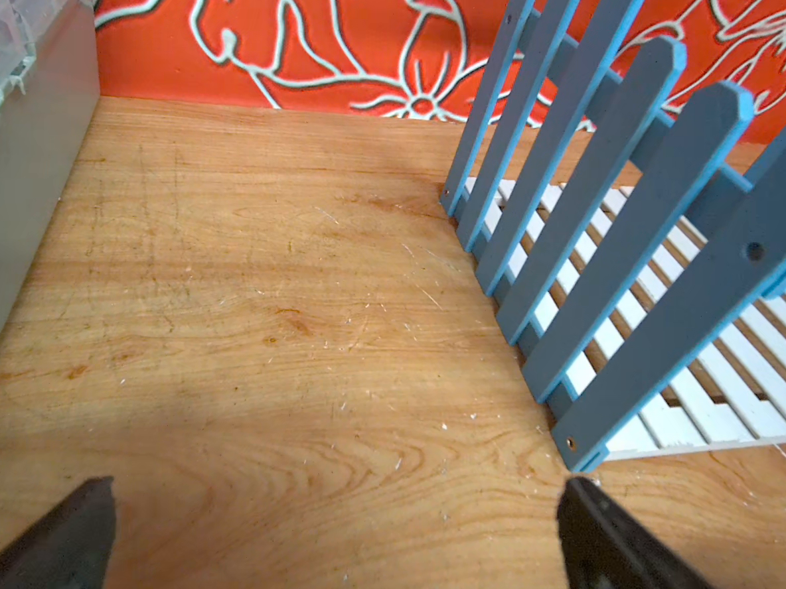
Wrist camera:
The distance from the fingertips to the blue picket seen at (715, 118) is 16 centimeters.
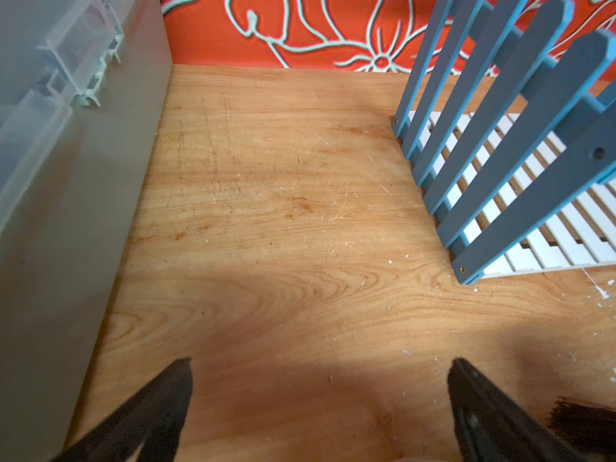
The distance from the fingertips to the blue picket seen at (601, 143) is 16 centimeters.
